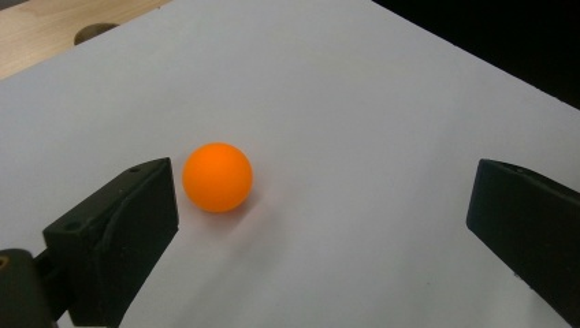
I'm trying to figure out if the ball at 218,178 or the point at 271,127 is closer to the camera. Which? The ball at 218,178
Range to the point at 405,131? 25.1 cm
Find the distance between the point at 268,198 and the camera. 19.5 cm
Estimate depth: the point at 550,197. 7.0 cm
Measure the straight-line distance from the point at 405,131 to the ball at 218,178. 16.7 cm
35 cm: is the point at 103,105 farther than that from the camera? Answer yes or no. No
